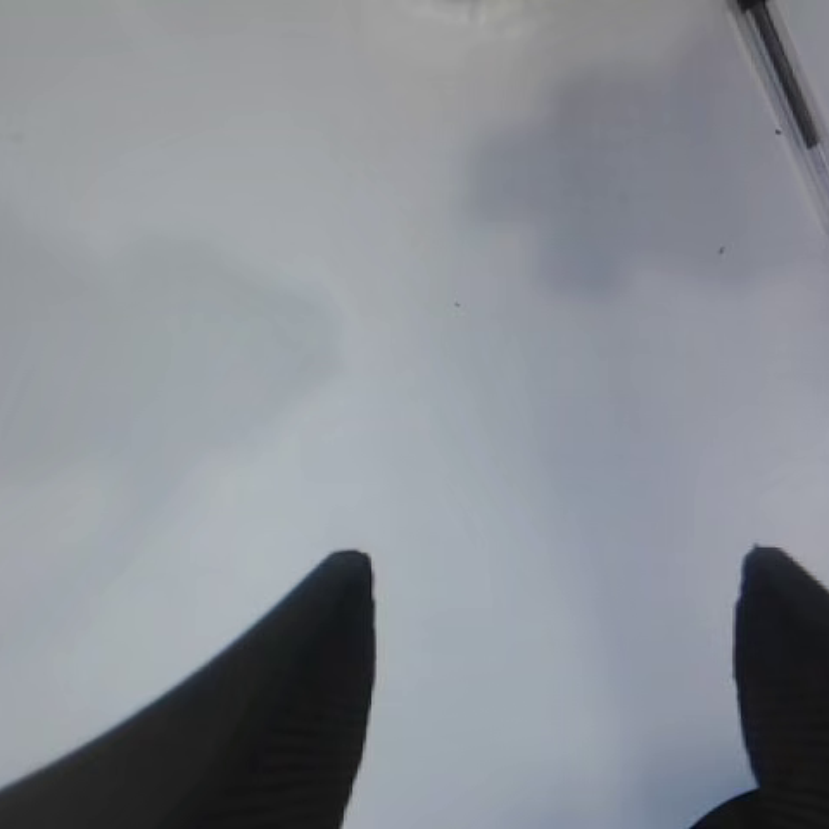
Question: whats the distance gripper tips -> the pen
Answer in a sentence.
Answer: Measured from the fingertips, the pen is 20.9 cm away.

